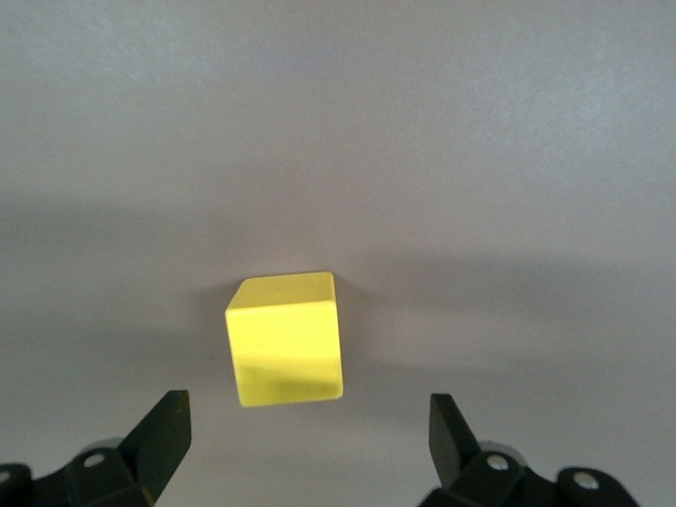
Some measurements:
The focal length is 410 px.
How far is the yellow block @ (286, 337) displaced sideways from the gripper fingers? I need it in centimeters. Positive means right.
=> -1.4
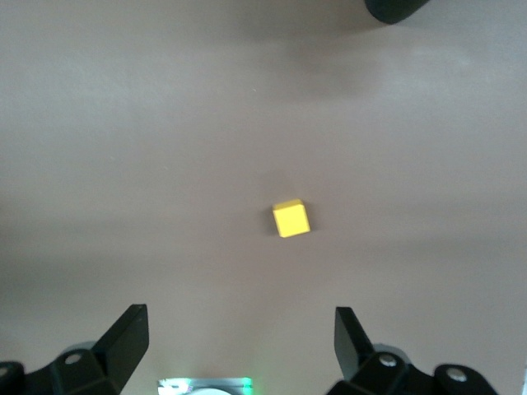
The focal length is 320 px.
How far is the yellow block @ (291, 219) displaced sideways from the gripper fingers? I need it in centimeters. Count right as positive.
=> +6.0
